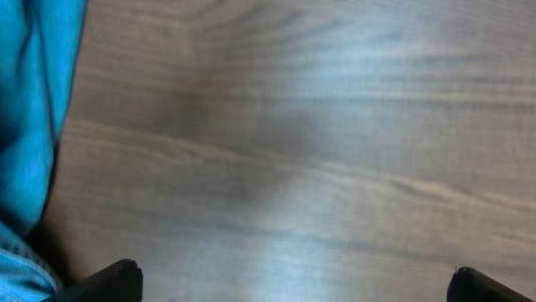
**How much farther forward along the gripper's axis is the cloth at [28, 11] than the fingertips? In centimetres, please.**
Around 18.2 centimetres to go.

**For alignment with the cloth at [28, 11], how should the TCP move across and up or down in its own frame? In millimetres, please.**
Move the gripper 191 millimetres left and 68 millimetres up.

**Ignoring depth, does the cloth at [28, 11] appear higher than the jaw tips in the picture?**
Yes.

